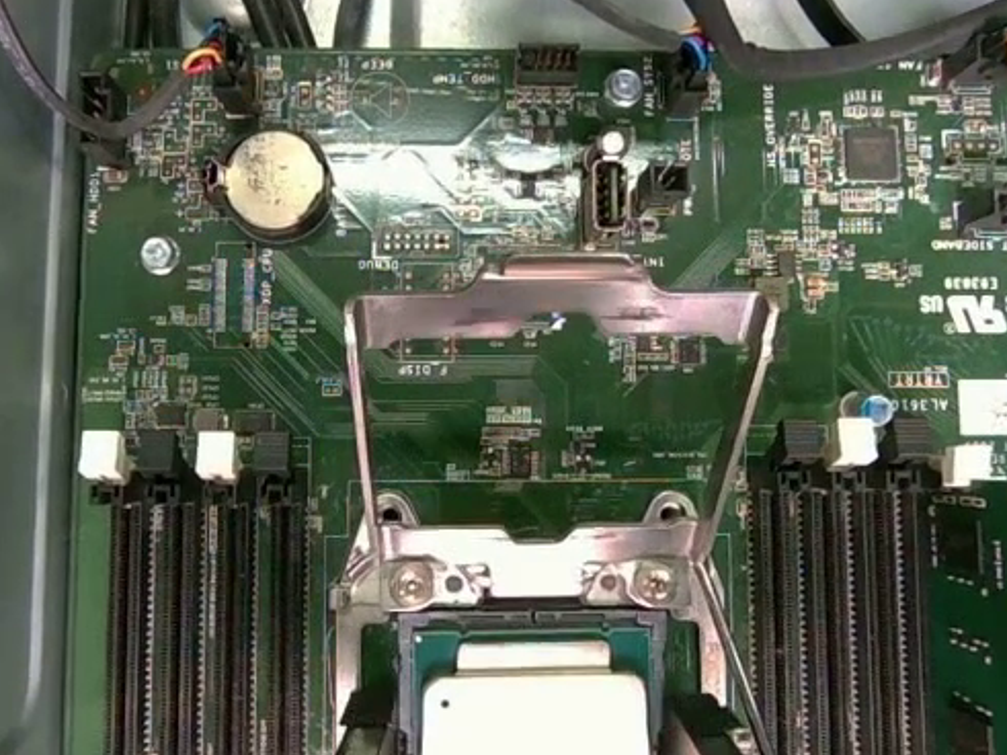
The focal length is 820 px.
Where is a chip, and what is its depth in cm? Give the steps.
Location: (870, 144)
Opposite edges: (846, 154), (899, 154)
Span in pixels = 899 - 846 = 53 px
Physical span ≈ 1.1 cm
Distance from the camera = focal length × physical span / span in pixels = 820 × 1.1 / 53 = 17.0 cm
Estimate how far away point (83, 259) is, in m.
0.163
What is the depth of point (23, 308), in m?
0.148
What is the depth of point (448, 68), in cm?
16.8
